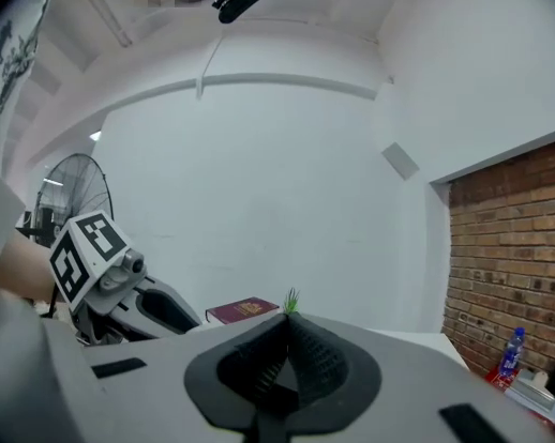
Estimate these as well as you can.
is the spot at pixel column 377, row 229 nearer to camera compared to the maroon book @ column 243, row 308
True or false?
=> False
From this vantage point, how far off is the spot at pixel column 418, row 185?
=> About 82 cm
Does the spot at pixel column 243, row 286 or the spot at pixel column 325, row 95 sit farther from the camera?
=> The spot at pixel column 325, row 95
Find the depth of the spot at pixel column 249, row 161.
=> About 96 cm
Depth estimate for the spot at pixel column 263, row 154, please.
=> About 96 cm
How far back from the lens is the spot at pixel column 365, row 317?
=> About 84 cm
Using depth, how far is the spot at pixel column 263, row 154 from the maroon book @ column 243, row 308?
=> About 85 cm
